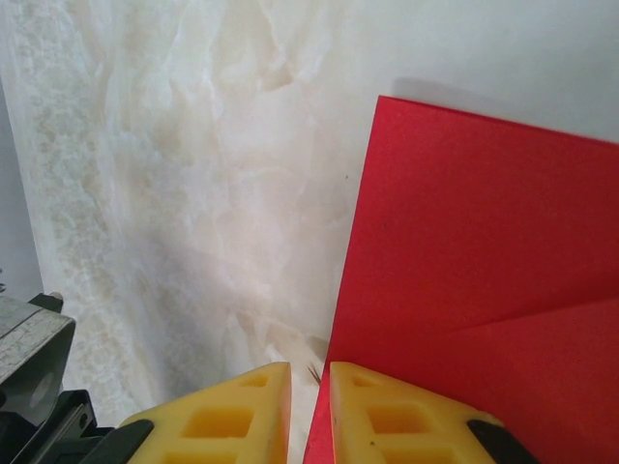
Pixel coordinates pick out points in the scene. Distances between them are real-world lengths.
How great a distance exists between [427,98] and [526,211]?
0.026 m

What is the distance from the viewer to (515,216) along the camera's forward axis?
0.058 meters

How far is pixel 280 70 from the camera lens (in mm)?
91

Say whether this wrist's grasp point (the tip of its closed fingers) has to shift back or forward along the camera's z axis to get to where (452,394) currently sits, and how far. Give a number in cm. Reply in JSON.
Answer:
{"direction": "back", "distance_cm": 2.2}

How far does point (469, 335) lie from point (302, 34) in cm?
7.1

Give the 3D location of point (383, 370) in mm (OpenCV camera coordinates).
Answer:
(16, 29, 81)

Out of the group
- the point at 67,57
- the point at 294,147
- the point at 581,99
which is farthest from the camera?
the point at 67,57

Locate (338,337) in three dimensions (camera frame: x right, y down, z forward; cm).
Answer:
(0.7, 2.4, 8.9)

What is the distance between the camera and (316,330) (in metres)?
0.099

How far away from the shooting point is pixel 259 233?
0.109 meters

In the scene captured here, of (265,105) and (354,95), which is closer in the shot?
(354,95)

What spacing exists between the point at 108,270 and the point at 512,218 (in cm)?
23.5

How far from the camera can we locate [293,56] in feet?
0.286

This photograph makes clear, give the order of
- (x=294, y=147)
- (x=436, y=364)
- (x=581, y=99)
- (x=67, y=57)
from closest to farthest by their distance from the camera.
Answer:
1. (x=581, y=99)
2. (x=436, y=364)
3. (x=294, y=147)
4. (x=67, y=57)

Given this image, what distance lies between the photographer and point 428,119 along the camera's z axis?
0.211ft

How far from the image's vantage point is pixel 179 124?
133 millimetres

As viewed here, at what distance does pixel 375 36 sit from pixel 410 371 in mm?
66

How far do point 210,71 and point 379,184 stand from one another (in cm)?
7.0

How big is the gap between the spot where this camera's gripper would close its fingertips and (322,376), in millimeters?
5

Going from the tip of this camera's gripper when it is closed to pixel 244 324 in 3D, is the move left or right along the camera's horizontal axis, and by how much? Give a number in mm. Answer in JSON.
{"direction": "left", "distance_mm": 22}

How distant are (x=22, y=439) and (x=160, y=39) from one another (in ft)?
0.433

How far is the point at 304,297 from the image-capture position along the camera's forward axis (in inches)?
3.96

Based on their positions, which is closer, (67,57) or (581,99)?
(581,99)

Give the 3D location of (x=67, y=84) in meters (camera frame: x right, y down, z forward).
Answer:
(-0.145, -0.091, 0.225)

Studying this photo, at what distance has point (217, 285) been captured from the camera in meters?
0.134

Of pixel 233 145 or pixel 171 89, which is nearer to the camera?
pixel 233 145

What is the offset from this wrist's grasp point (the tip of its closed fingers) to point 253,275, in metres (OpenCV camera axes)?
(-0.018, -0.024, 0.022)
